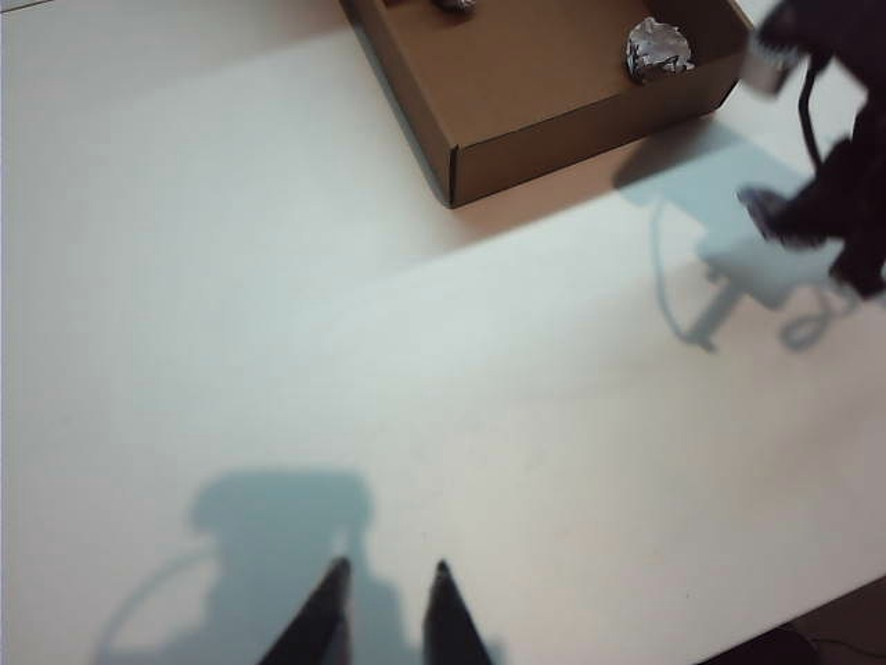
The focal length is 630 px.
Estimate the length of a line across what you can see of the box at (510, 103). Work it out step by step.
Actual size: about 22.4 cm
Edges: (392, 103), (721, 103)
Apparent size = 721 - 392 = 329 px
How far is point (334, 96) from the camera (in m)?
0.44
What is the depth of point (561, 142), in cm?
38.9
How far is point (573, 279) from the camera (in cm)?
39.5
